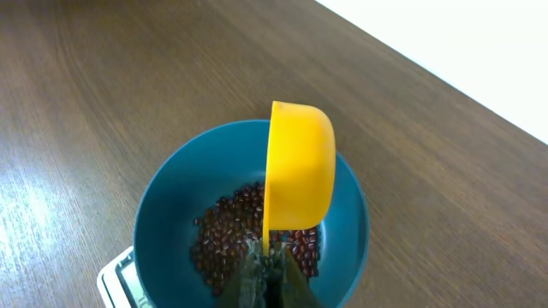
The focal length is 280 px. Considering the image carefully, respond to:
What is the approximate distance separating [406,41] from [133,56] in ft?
1.405

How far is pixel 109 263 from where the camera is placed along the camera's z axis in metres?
0.272

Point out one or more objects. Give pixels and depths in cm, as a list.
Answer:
- bowl [163, 213]: 22.8 cm
- scoop [299, 171]: 10.4 cm
- beans [228, 235]: 25.3 cm

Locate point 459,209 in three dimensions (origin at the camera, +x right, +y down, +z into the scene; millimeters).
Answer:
(201, 60, 295)

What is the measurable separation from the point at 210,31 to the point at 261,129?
31.3 cm

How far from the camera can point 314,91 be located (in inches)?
15.45

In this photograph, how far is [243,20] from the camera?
1.595 feet

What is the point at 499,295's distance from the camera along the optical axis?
0.252 m

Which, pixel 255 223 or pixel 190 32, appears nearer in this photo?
pixel 255 223

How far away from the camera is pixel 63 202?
1.074 ft

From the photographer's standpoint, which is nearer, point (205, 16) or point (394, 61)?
point (394, 61)

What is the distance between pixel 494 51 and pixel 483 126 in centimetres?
8.8

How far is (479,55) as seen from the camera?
0.334 m

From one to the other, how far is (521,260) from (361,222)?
0.198 m

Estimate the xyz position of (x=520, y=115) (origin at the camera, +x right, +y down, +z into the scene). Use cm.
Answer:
(30.1, -4.7, 33.3)

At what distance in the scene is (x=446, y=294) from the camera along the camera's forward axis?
0.838 ft

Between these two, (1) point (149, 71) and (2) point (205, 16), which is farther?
(2) point (205, 16)

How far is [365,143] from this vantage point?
0.344m
